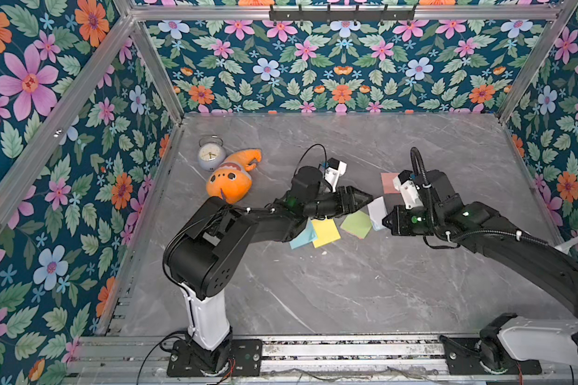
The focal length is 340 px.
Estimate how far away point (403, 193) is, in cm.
78.0
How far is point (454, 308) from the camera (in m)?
0.824
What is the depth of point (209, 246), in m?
0.517
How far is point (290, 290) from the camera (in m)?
0.851
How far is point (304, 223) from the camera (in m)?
0.759
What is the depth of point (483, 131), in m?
1.182
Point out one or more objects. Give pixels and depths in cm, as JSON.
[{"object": "small white alarm clock", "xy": [212, 154], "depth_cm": 106.4}]
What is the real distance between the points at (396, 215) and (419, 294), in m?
0.251
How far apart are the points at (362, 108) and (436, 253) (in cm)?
56.8
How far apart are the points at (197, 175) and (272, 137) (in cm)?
27.1
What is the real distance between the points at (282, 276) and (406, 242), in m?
0.341
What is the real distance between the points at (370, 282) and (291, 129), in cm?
56.9
